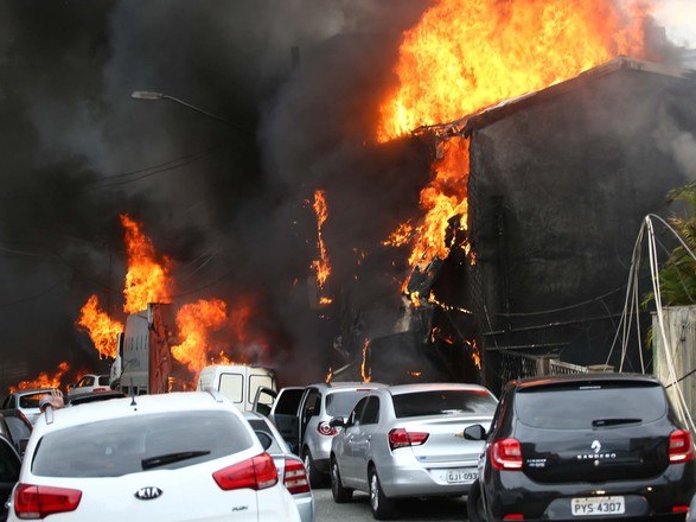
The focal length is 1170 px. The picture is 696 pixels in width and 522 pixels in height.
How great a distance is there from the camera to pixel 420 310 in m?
26.6

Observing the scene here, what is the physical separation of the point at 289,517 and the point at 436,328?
778 inches

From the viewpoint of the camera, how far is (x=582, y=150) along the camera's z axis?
80.4 ft

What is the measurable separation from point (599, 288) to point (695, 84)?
4.71 meters

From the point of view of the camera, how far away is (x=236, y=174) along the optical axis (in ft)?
128

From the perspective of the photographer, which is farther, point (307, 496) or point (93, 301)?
point (93, 301)

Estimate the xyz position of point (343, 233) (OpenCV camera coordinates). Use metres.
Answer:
(-0.13, -0.77, 32.09)

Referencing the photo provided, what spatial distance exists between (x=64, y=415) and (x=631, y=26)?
22481mm

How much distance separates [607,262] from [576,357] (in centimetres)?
210

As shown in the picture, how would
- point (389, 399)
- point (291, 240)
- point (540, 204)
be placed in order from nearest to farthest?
1. point (389, 399)
2. point (540, 204)
3. point (291, 240)

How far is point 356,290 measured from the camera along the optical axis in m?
30.4

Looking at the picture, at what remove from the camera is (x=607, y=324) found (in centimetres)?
2398

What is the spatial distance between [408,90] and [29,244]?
22.8 meters

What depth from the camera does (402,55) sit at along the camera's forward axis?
1201 inches

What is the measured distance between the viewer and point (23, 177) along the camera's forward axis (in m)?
42.5

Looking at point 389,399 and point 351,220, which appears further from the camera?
point 351,220

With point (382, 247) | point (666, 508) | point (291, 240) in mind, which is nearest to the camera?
point (666, 508)

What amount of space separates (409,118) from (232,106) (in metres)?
9.72

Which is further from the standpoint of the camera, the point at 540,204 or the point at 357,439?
the point at 540,204

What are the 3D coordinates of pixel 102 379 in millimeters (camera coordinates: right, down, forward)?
(-8621, 4144, 41018)

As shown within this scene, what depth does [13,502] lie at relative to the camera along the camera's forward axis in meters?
6.76

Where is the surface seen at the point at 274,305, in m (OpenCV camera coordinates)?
(-2.27, 1.37, 36.09)

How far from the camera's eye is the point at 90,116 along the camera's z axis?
39955mm
